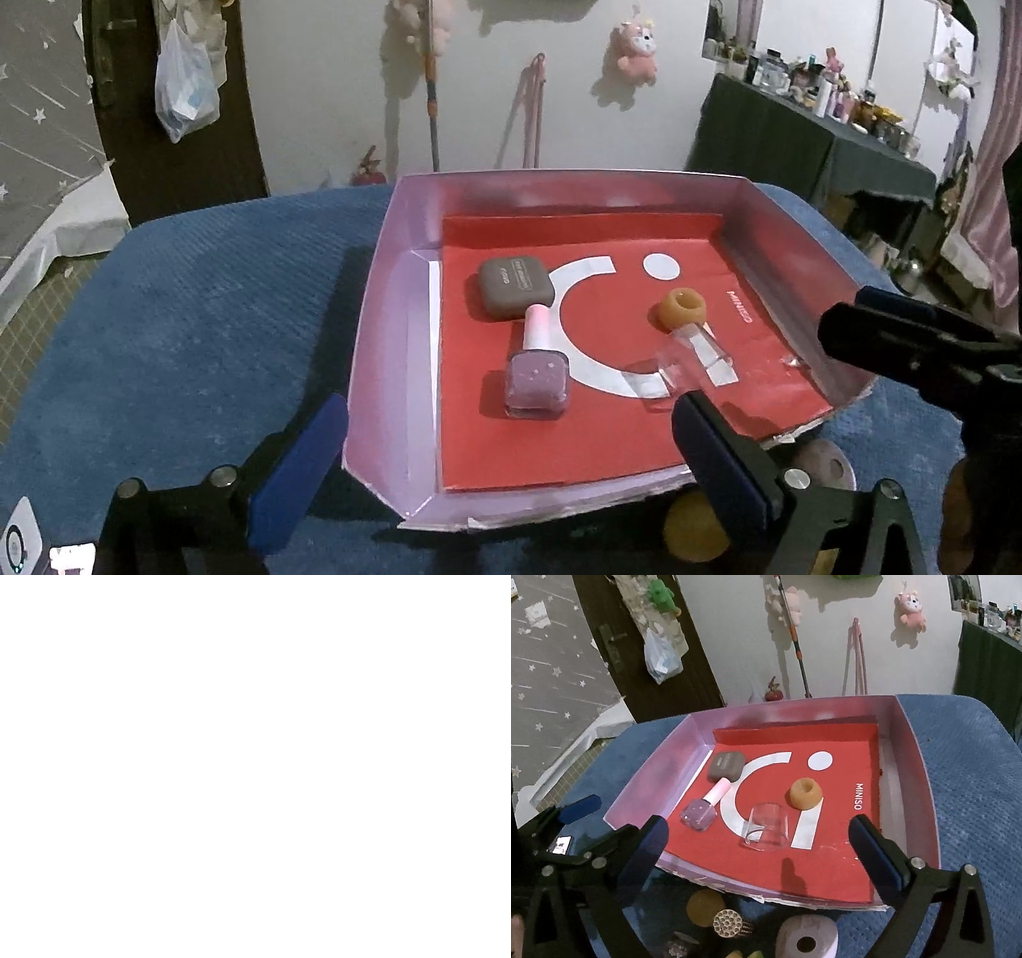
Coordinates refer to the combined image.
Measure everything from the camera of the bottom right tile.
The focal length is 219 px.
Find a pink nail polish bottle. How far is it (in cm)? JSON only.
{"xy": [703, 807], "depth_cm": 24.8}
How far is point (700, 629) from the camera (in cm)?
136.4
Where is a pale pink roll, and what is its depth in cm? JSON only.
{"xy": [808, 939], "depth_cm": 11.5}
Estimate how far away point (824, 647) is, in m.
1.229
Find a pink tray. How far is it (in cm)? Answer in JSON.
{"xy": [917, 773], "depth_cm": 15.4}
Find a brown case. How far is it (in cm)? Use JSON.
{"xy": [725, 766], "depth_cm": 30.0}
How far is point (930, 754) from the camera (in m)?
0.225
